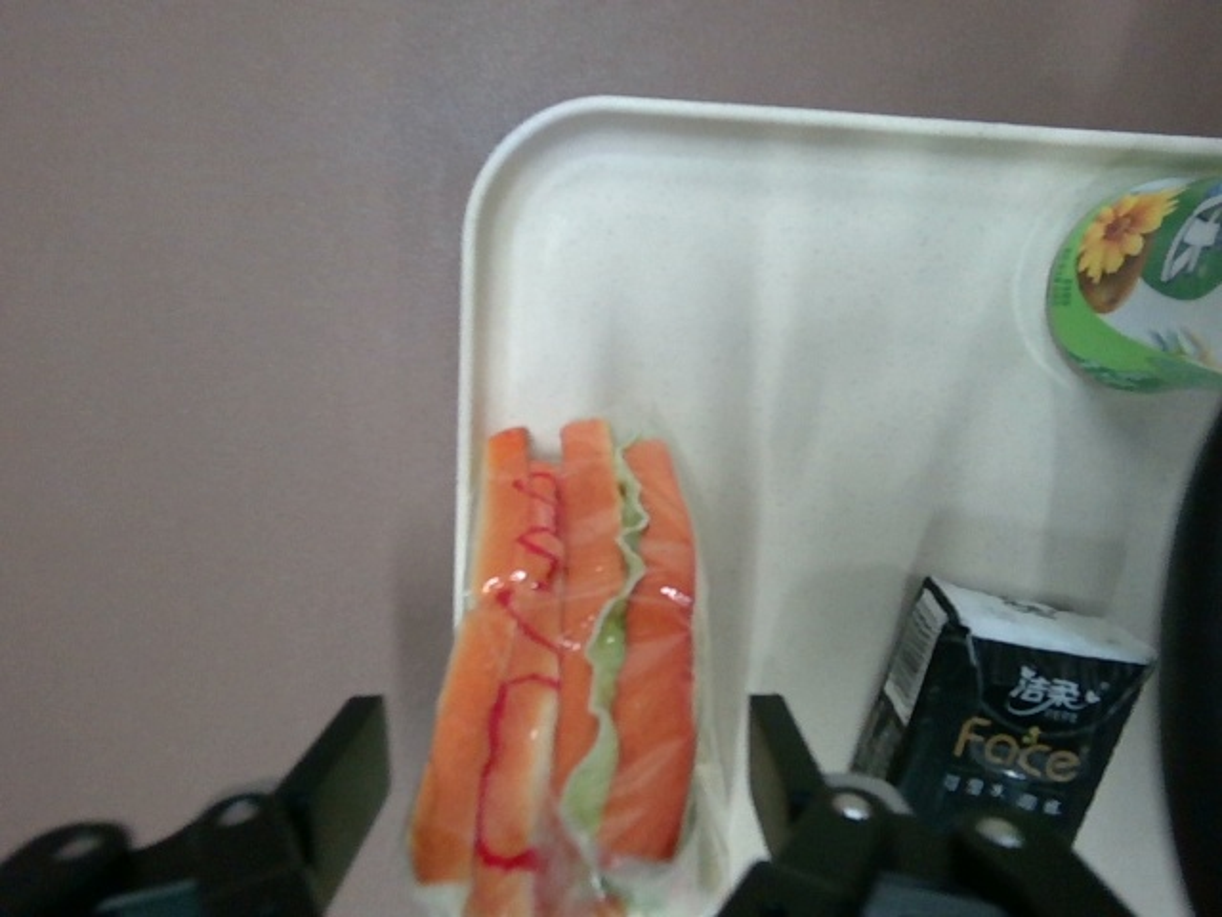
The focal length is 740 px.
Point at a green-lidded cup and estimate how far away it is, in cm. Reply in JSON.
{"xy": [1137, 285], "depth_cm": 15.5}
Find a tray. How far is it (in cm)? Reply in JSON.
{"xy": [800, 285], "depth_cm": 18.7}
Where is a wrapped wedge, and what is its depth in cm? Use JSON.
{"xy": [562, 765], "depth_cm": 11.9}
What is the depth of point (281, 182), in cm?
18.6
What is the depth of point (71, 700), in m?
0.217
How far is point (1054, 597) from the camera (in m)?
0.202
